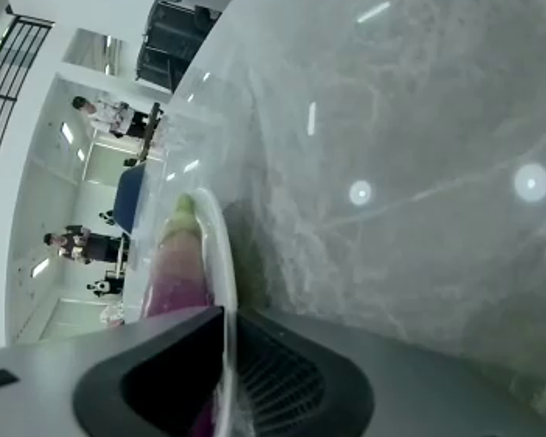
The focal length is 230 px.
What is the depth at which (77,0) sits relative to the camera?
1.81 metres

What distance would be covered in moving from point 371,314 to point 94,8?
442.8 centimetres

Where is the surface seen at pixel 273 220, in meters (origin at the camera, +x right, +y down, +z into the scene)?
(0.000, 0.001, 0.126)

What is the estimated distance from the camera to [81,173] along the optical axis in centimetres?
442.9

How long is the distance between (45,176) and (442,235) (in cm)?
541.2

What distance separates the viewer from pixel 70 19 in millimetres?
2104

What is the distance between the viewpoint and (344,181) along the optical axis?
0.09 m

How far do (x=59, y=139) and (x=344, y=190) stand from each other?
5569 mm

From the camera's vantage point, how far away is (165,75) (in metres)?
2.81

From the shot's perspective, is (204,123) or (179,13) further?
(179,13)

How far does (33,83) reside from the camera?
6.903 feet

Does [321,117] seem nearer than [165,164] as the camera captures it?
Yes

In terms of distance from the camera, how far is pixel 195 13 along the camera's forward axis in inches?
74.82

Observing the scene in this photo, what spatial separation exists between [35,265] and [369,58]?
231.74 inches

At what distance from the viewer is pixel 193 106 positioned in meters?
0.33

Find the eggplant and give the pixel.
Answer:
[176,266]

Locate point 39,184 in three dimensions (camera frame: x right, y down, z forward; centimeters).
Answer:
(-423.1, -55.0, 303.3)

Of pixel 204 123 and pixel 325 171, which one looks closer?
pixel 325 171
